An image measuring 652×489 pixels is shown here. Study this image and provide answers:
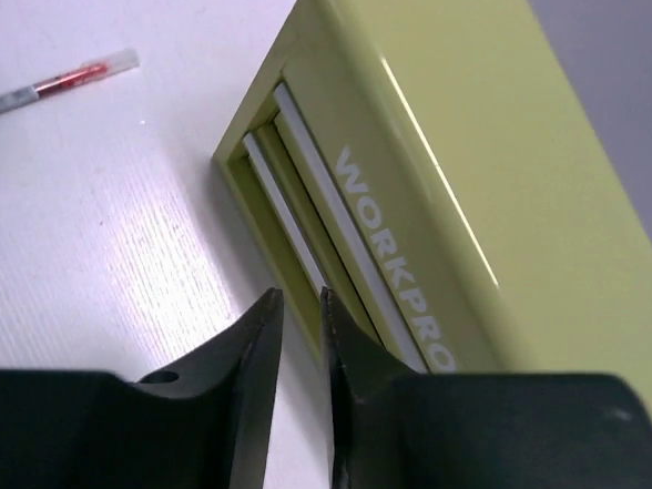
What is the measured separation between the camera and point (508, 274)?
19.6 cm

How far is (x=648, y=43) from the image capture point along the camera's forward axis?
19.24 inches

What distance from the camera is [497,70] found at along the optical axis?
228 millimetres

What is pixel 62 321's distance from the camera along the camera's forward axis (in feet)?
0.95

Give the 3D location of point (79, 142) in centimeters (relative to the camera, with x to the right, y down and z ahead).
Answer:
(-18.5, -7.6, 32.1)

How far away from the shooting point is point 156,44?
0.37m

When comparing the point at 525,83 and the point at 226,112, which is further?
the point at 226,112

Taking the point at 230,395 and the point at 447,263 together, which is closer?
the point at 230,395

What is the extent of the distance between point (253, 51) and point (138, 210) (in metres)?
0.19

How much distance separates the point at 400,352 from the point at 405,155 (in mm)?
123

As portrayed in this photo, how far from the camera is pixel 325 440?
1.141ft

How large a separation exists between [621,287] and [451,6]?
17.3cm

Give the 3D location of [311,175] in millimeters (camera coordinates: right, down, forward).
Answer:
(-10, -44, 280)

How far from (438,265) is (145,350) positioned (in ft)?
0.72

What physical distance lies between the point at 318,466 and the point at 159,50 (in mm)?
370

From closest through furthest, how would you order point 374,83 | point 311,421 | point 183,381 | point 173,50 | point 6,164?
point 183,381 < point 374,83 < point 6,164 < point 311,421 < point 173,50

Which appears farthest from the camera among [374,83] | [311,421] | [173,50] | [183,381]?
[173,50]

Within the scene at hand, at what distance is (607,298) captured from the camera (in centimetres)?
22.3

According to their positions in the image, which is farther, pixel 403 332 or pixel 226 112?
pixel 226 112

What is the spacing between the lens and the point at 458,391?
1.34 inches

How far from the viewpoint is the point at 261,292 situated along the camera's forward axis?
0.36m

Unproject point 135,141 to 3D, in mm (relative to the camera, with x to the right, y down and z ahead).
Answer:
(-150, -81, 341)

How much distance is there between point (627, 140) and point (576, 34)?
119 millimetres
